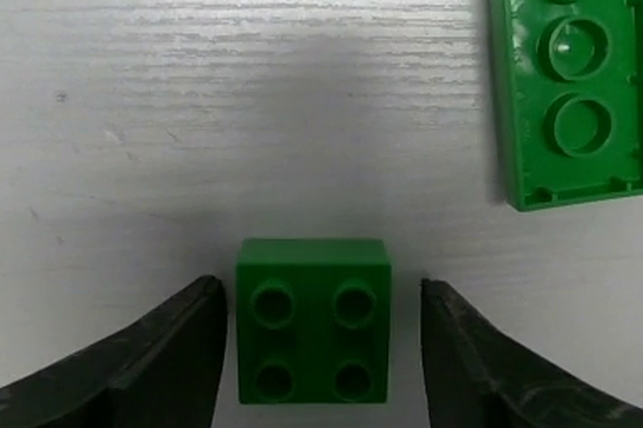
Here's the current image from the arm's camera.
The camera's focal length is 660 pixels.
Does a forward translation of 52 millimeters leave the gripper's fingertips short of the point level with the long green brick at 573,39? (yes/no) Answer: No
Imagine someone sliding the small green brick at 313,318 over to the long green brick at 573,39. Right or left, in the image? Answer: right
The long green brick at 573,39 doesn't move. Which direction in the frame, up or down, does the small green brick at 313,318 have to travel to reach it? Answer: up
